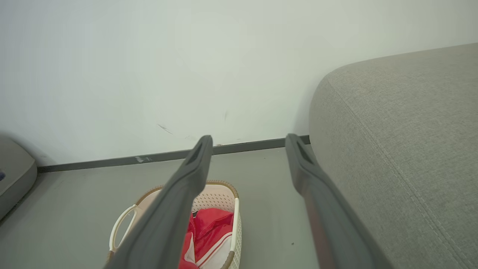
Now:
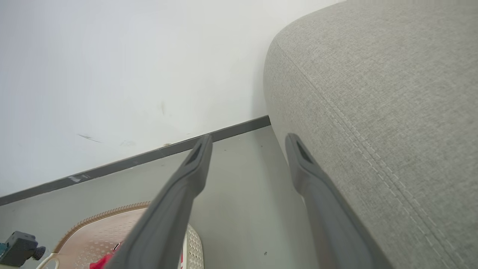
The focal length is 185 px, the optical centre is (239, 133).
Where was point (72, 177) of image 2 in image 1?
[138, 157]
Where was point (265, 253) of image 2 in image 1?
[292, 243]
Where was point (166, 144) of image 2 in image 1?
[218, 144]
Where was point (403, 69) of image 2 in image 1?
[412, 110]
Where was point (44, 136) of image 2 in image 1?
[132, 121]
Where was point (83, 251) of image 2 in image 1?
hidden
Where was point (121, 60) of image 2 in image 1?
[209, 76]
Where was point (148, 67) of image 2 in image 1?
[225, 83]
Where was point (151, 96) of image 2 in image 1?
[220, 105]
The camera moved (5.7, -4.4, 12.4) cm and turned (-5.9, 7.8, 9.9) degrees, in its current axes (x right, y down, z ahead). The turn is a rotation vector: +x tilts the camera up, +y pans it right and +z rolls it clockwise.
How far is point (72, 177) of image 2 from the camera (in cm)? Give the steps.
Match in image 1: (138, 157)
Lens distortion: too large to triangulate
Estimated depth ≈ 64.0 cm
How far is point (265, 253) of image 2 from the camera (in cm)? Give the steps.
Match in image 1: (292, 243)
Lens distortion: small
Without the rotation = (292, 243) rotated by (5.9, -7.8, -9.9) degrees = (279, 208)
Disparity in y = 208 - 253 = -45 px
Pixels from centre = 208 - 133 = 75 px
Depth = (focal length · move down - pixels from centre · move ahead) / disparity = (185 · (-4.4) - 75 · 12.4) / (-45) = (-814 - 930) / (-45) = -1744 / (-45) = 38.8 cm
